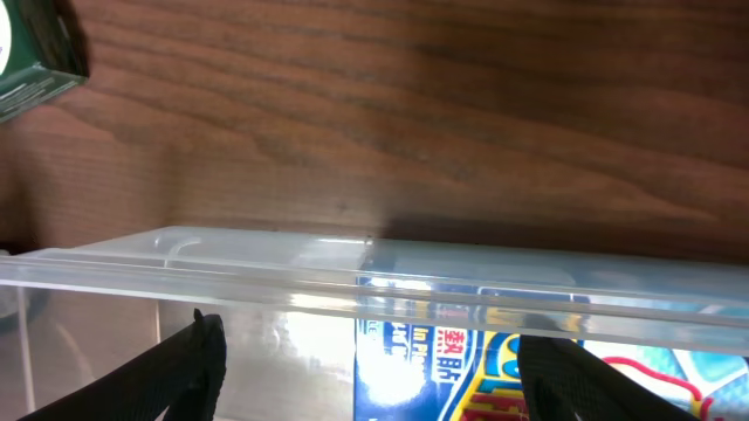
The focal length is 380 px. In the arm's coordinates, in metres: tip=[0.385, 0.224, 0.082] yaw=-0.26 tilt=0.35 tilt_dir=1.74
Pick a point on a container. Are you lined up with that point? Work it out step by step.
Container: at (295, 344)
Spot straight below the gripper: (398, 266)
Error right in the picture ≈ -0.055 m
Error up in the picture ≈ -0.049 m
Picture right, in the arm's axes = (cos(yaw), sin(yaw)) = (cos(-0.26), sin(-0.26)) = (0.966, -0.257)
Picture up, in the arm's axes = (-sin(yaw), cos(yaw)) = (0.257, 0.966)
Move = error right * picture right + error up * picture up = -0.055 * (0.966, -0.257) + (-0.049) * (0.257, 0.966) = (-0.066, -0.033) m
Target = tip + move = (0.385, 0.224) + (-0.066, -0.033) = (0.319, 0.191) m
Distance to move = sqrt((-0.066)^2 + (-0.033)^2) = 0.074 m
Lined up (within 0.02 m)? 0.074 >= 0.02, so no
